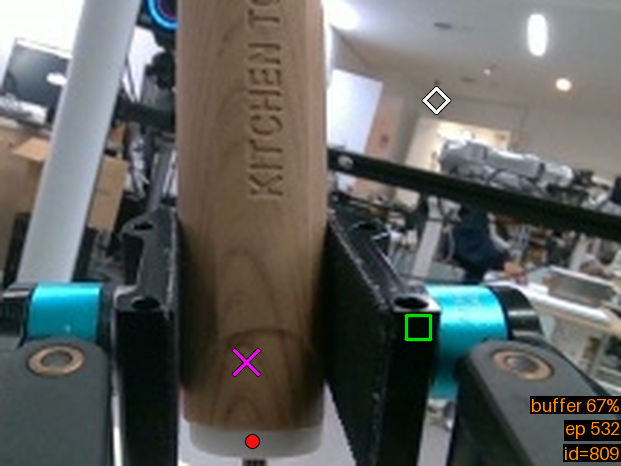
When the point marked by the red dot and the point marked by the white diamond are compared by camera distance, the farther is the point marked by the white diamond.
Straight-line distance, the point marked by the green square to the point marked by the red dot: 1.1 in.
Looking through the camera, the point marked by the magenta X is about 3.2 in away.
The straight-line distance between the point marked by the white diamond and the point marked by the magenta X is 208.9 in.
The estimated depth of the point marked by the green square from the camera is 2.9 in.
